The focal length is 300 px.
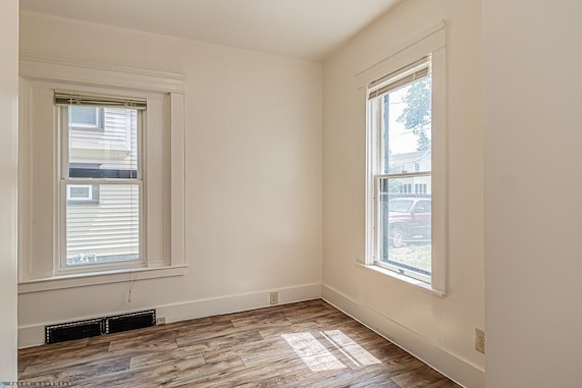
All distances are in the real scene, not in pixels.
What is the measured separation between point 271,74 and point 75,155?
6.48 ft

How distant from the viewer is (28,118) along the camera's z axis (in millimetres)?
2408

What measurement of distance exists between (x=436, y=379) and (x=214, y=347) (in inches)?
62.1

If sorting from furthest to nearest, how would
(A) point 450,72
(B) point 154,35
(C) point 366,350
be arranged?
(B) point 154,35 → (C) point 366,350 → (A) point 450,72

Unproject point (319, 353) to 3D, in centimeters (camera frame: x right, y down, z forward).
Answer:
(21, 119, 223)

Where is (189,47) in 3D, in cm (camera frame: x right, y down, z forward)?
(-97, -140, 285)

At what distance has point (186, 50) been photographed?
9.32 ft

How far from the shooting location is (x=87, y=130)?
2629mm

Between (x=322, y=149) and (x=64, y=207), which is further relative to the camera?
(x=322, y=149)

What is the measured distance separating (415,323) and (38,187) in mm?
3126

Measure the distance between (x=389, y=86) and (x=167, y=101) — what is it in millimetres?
2009

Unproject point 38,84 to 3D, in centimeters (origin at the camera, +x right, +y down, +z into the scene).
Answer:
(-203, -89, 243)

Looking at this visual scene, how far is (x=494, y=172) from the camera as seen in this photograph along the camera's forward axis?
1.20 m

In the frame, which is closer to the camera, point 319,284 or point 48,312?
point 48,312

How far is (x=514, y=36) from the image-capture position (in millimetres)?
1112

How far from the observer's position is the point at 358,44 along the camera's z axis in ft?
9.07

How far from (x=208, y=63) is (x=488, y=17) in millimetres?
2418

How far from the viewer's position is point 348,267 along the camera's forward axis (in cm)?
298

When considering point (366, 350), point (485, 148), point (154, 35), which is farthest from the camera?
point (154, 35)

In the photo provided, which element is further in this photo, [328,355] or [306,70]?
[306,70]

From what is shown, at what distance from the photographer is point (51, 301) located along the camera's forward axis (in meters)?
2.46

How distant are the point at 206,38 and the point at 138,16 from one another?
58 centimetres

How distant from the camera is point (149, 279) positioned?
2744mm
